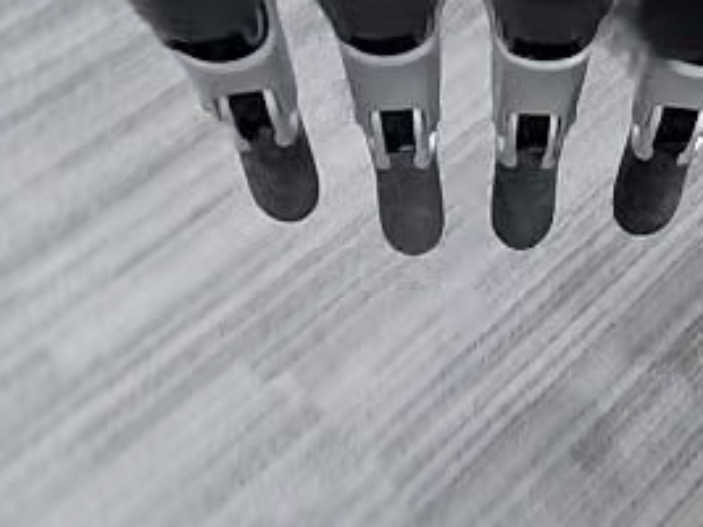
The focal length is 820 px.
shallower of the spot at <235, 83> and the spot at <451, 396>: The spot at <235, 83>.
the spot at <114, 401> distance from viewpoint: 0.57 m.
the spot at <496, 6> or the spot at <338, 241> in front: The spot at <496, 6>.
